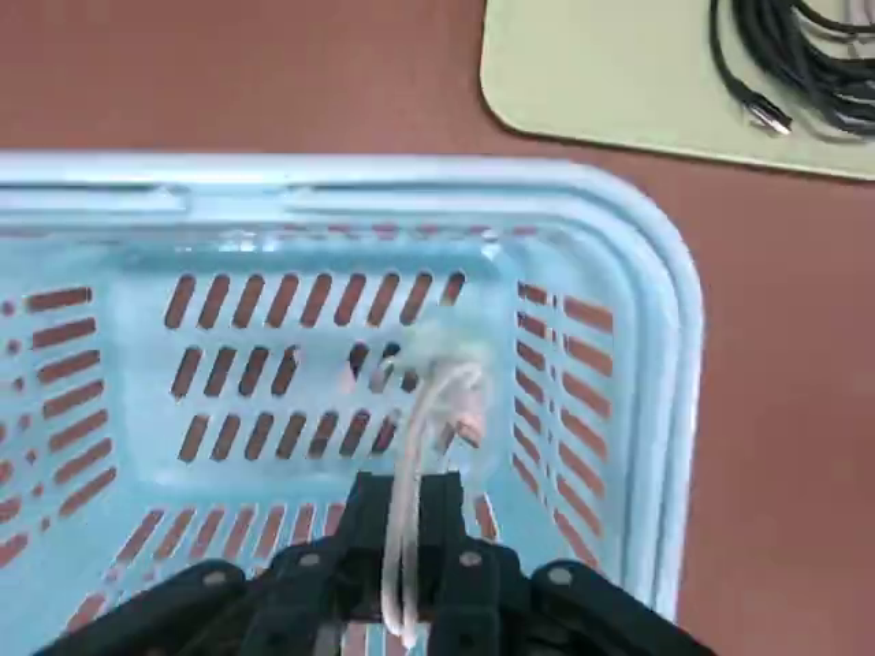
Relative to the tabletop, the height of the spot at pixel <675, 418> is 0.176 m.
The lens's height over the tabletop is 0.351 m.
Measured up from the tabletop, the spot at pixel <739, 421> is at 0.000 m.
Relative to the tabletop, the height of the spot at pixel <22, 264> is 0.077 m.
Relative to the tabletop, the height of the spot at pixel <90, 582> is 0.088 m.
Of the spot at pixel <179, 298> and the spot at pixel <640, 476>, the spot at pixel <179, 298> is lower.
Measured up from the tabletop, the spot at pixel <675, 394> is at 0.176 m.
